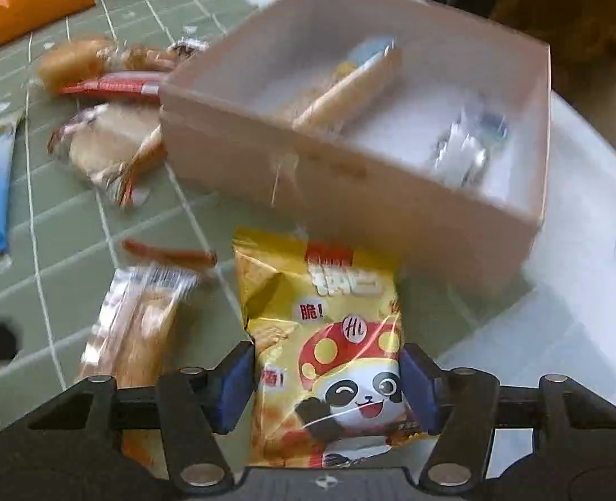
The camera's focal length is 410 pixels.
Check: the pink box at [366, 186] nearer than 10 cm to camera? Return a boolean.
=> false
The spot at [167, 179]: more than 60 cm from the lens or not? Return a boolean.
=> false
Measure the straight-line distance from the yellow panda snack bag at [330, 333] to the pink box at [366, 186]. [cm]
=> My estimate is 7.9 cm.
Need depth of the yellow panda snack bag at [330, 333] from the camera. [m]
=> Estimated at 0.132 m.
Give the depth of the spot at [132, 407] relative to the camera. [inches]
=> 3.2 in or so.
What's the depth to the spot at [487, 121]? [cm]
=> Close to 28.6 cm.
